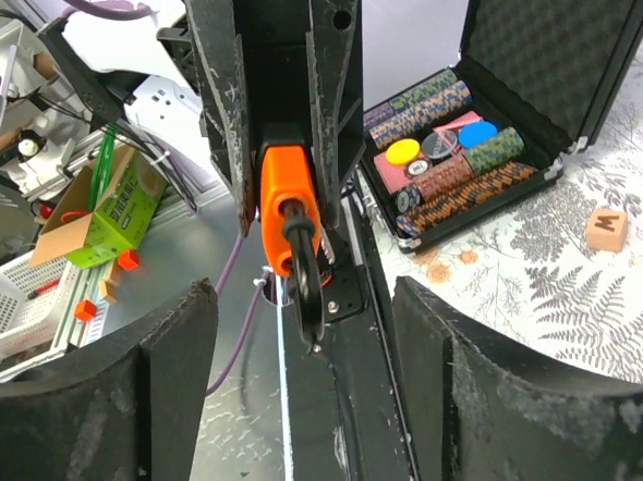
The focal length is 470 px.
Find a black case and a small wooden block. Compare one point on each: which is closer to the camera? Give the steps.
Black case: at (561, 10), depth: about 52.2 cm
Small wooden block: at (606, 227), depth: about 45.7 cm
Compare the depths: 45.7 < 52.2
Closer to the camera: small wooden block
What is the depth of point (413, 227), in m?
0.563
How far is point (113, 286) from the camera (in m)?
0.839
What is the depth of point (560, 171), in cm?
52.9
